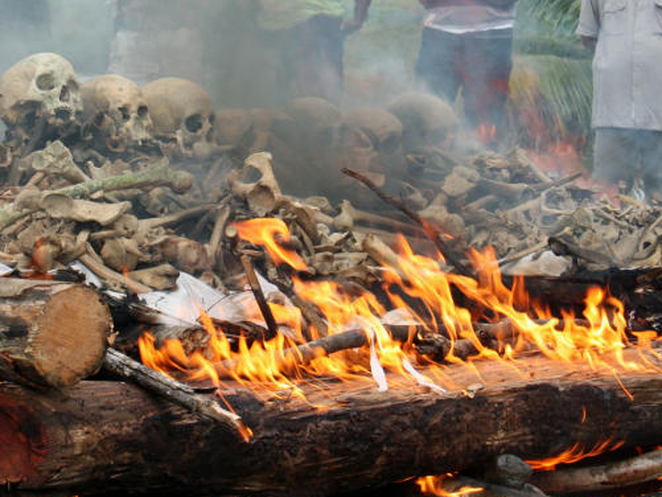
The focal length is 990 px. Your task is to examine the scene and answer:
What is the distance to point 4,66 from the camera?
28.3ft

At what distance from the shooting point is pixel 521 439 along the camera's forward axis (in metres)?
3.01

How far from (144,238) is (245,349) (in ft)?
7.00

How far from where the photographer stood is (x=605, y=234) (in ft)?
17.8

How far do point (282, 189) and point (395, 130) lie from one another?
112 centimetres

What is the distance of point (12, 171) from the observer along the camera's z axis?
235 inches

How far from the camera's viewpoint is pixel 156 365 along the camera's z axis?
267 centimetres

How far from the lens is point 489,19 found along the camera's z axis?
7.61 metres

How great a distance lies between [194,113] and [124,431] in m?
4.75

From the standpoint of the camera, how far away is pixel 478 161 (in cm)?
676

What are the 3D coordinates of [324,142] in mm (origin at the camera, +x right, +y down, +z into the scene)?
(-46, -697, 6511)

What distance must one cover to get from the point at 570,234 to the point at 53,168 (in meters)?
2.87

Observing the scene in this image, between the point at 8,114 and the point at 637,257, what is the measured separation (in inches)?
152

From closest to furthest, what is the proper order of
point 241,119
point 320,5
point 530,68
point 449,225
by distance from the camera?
point 449,225 → point 241,119 → point 320,5 → point 530,68

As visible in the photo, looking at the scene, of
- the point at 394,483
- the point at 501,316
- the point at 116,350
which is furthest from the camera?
the point at 501,316

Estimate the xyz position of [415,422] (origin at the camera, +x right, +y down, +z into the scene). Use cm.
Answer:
(22, 47, 274)

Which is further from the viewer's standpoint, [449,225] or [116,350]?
[449,225]

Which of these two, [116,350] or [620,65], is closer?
[116,350]

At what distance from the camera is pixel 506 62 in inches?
309

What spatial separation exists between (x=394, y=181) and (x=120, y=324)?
3.79 meters

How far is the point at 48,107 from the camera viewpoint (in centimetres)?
622

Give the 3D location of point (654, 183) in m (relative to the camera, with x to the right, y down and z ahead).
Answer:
(2.17, -0.45, 7.00)
